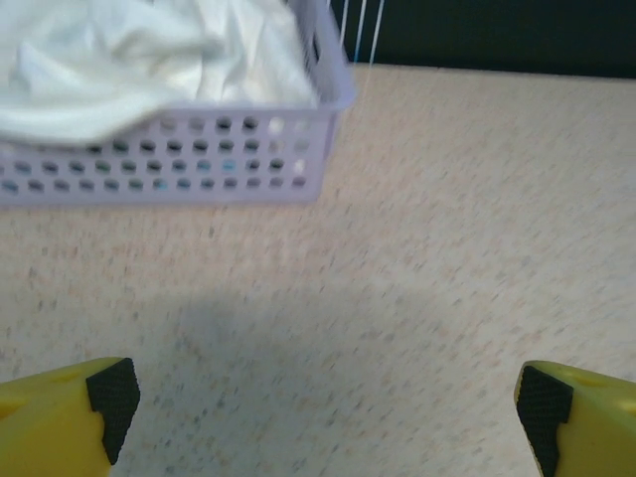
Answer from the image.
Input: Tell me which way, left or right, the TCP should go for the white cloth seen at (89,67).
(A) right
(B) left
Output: B
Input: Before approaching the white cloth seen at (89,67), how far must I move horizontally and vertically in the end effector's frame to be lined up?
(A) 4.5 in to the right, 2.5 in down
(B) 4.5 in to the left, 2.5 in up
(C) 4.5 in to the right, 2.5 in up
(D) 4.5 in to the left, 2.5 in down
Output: B
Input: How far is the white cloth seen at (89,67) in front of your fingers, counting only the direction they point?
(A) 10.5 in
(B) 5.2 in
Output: B
